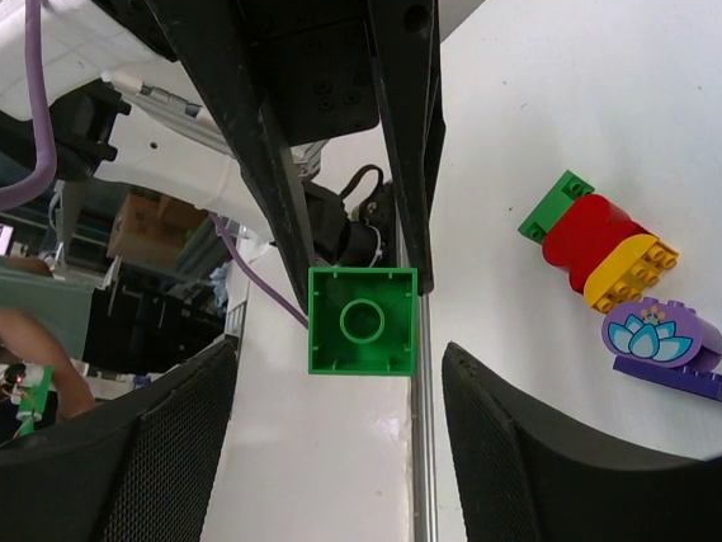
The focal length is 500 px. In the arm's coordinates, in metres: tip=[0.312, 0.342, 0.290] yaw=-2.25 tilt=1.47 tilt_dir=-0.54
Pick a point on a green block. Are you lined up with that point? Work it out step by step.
Green block: pixel (363, 310)
Where the gripper would land if lowered straight down: (338, 350)
Error right in the image ≈ 0.009 m
Error up in the image ≈ 0.011 m
Image right, in the arm's axes = (cos(yaw), sin(yaw)) = (cos(-2.25), sin(-2.25)) = (-0.628, -0.778)
Image up, in the arm's axes = (-sin(yaw), cos(yaw)) = (0.778, -0.628)
Move = error right * image right + error up * image up = 0.009 * (-0.628, -0.778) + 0.011 * (0.778, -0.628) = (0.003, -0.014) m
Target = tip + move = (0.312, 0.342) + (0.003, -0.014) = (0.315, 0.328) m
Length of the move = sqrt(0.003^2 + (-0.014)^2) = 0.014 m
Lined up (within 0.02 m)? 0.014 < 0.02, so yes
